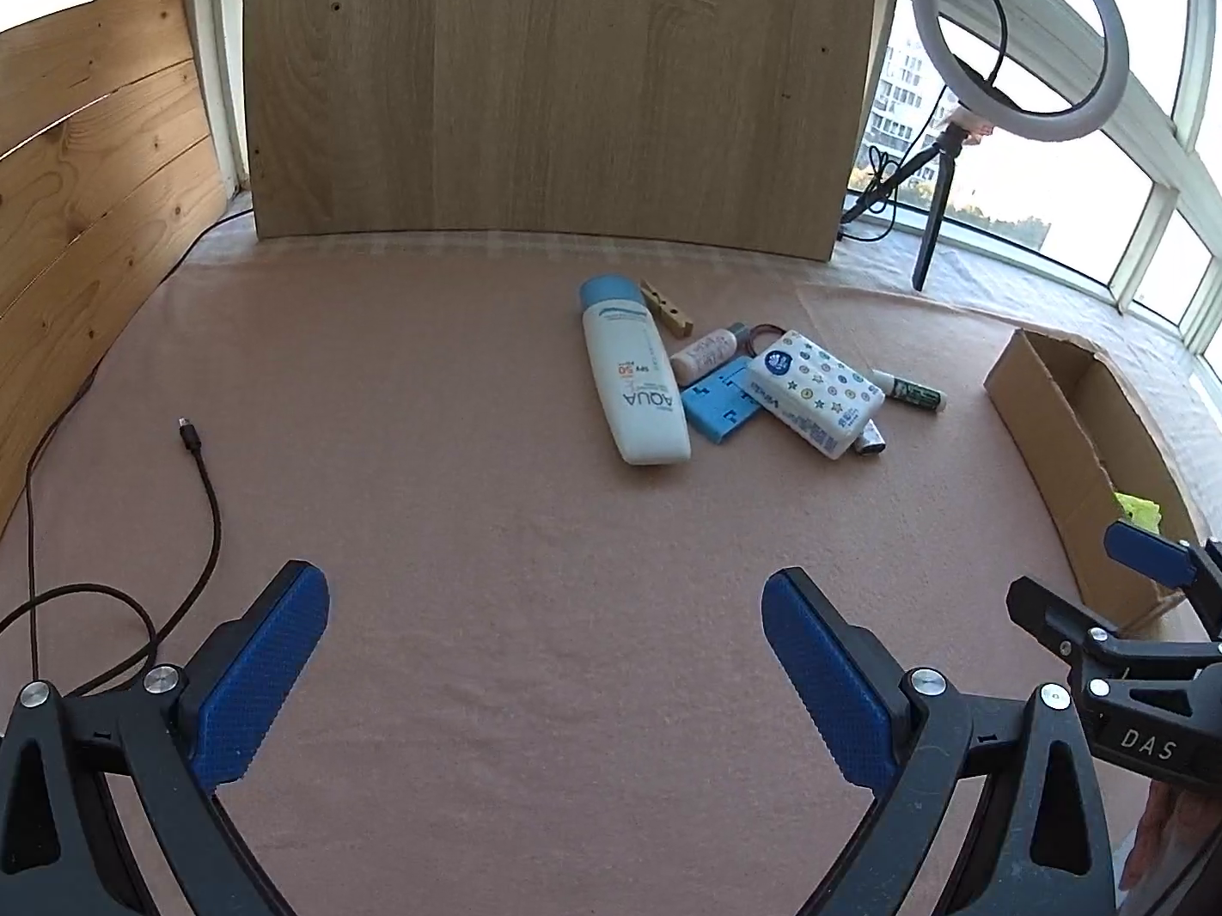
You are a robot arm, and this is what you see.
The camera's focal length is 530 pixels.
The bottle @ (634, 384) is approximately 0.046 m in width.
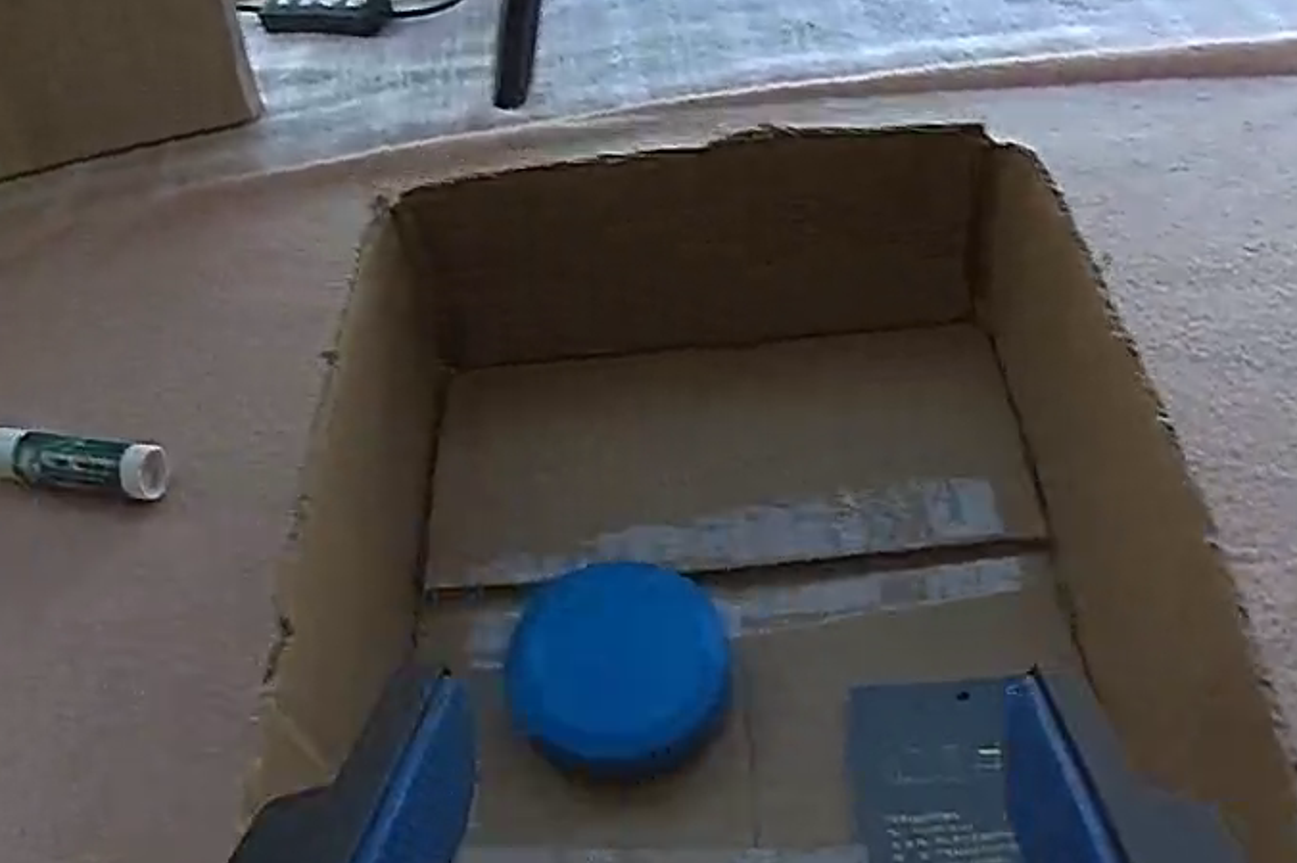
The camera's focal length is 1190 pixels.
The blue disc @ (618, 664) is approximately 0.049 m in width.
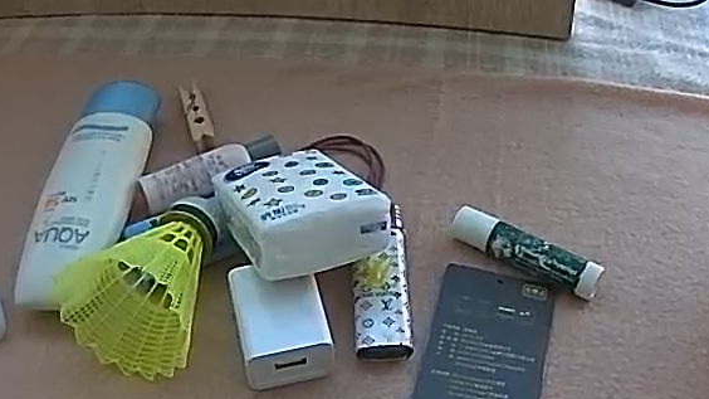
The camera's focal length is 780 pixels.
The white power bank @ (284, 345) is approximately 0.035 m in width.
